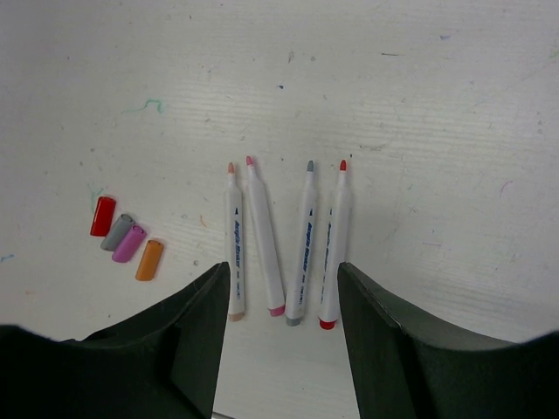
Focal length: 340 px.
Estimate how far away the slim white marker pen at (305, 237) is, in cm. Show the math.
Physical size ≈ 10.2 cm
Endpoints: (292, 326), (314, 181)
Size in pixels = √((314 - 292)² + (326 - 181)²) = 147 px
Depth = focal length × physical size / size in pixels = 340 × 10.2 / 147 = 23.6 cm
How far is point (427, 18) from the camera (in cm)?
20.5
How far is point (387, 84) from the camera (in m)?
0.214
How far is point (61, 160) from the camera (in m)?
0.277
